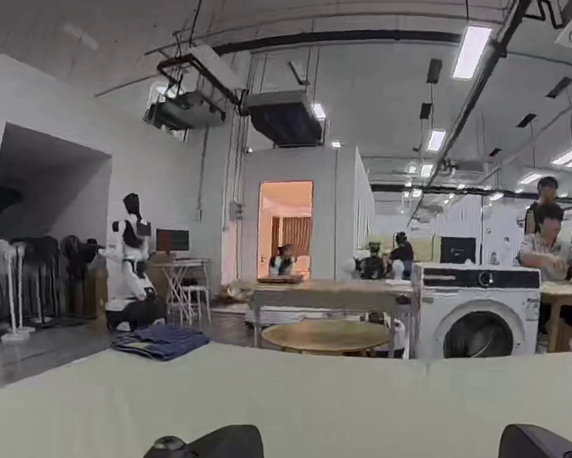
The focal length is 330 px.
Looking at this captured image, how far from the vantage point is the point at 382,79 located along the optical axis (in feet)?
24.032

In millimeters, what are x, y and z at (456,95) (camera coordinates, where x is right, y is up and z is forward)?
(4133, 3638, 7370)

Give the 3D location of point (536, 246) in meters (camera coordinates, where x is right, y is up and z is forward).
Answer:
(1.677, -0.066, 1.782)

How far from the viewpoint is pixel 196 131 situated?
6581 millimetres

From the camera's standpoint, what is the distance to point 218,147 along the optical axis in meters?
6.467

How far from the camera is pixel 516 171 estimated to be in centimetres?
778.9

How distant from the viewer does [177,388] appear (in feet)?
2.257

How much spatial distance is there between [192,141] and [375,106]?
5.061 meters

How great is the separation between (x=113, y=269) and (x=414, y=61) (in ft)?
22.816

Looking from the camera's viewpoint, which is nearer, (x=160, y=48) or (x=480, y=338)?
(x=480, y=338)

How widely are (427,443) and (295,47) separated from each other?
286.04 inches

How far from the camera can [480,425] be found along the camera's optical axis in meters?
0.444

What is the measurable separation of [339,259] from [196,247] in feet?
9.171

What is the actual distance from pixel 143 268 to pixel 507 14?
17.594ft

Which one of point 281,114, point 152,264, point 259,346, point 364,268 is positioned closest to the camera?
point 259,346

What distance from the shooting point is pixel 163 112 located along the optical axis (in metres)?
5.693

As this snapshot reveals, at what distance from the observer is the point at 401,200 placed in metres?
8.548

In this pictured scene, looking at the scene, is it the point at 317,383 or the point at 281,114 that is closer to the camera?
the point at 317,383

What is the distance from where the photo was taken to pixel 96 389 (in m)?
0.634

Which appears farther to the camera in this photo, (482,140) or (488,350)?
(482,140)

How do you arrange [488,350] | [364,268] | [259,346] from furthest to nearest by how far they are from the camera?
[364,268] → [259,346] → [488,350]

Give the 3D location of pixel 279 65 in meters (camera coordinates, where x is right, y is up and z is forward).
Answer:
(-0.329, 3.818, 7.315)

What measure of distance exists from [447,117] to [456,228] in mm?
3352
